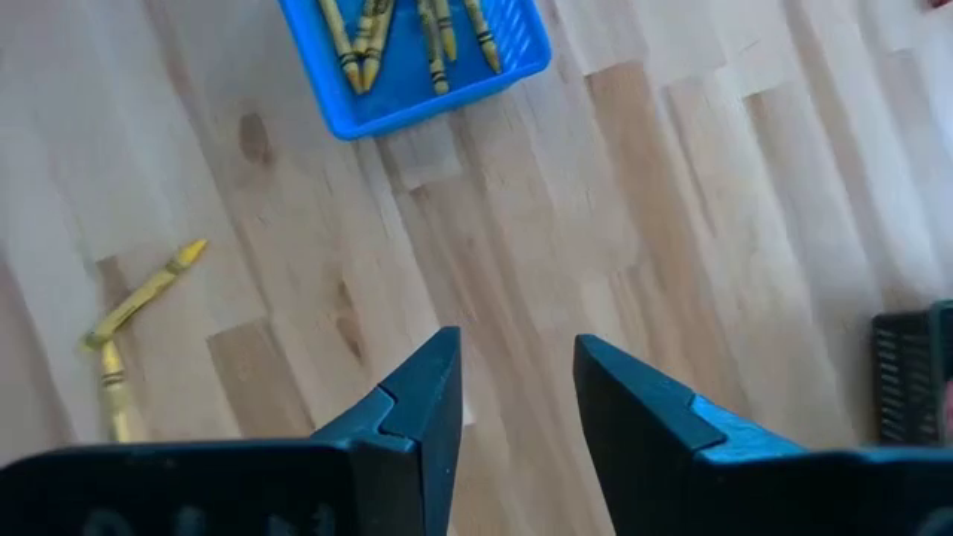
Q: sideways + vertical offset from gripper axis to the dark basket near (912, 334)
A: 22.7cm to the right; 7.2cm down.
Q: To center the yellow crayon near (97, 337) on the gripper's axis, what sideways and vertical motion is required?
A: 23.5cm to the left; 7.9cm down.
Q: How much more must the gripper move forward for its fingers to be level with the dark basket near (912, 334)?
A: 14.1cm.
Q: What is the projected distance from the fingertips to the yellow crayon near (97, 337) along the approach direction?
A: 14.9cm.
